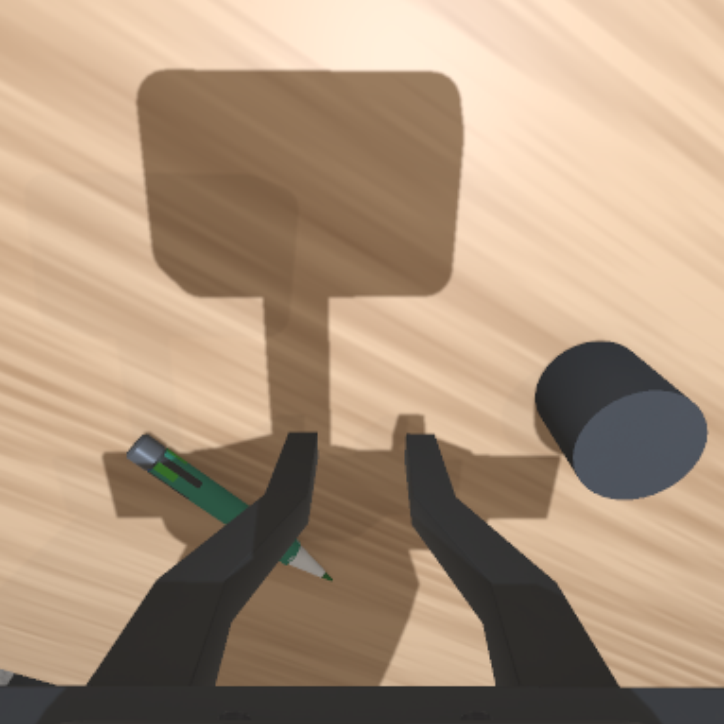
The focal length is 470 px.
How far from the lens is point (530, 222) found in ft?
0.428

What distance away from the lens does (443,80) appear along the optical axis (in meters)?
0.114

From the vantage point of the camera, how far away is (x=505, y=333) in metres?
0.146

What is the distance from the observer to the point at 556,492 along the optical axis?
17.6cm

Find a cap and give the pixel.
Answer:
(619, 420)

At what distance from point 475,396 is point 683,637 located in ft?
0.534

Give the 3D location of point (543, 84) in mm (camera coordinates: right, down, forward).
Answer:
(47, -71, 115)

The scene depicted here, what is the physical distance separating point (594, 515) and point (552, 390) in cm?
6.8

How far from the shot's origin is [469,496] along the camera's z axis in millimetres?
176

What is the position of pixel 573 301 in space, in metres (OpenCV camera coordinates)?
(0.066, -0.019, 0.141)

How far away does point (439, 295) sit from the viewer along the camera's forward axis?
0.462 ft

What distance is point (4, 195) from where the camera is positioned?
0.128m

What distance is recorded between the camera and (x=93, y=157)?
0.406 ft

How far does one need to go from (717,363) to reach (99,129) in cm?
19.6

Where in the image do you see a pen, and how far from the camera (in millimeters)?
(206,494), 165 millimeters
